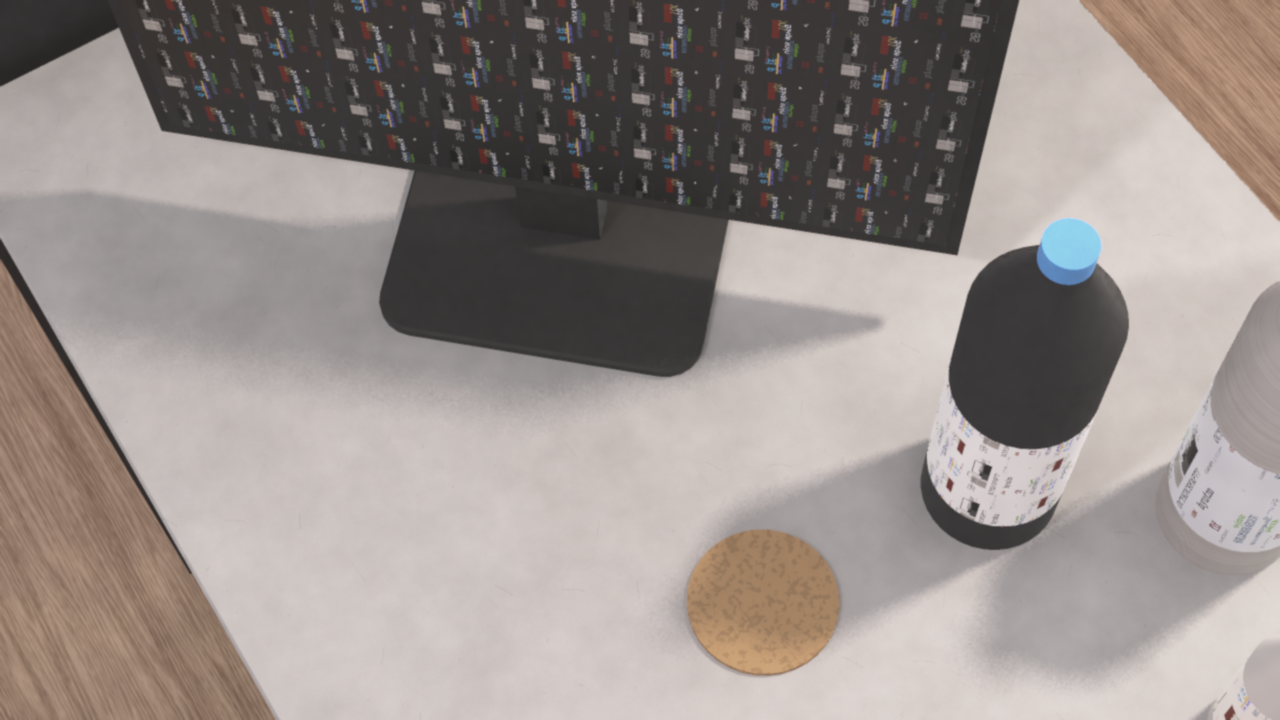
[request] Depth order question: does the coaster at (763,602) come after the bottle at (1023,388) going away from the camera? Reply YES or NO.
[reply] YES
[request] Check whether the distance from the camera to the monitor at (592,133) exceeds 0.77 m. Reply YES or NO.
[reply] YES
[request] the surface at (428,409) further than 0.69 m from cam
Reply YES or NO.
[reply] YES
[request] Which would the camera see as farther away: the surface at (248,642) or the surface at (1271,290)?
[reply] surface at (248,642)
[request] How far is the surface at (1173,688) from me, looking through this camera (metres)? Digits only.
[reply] 1.26
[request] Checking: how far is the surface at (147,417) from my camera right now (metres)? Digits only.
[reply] 1.35
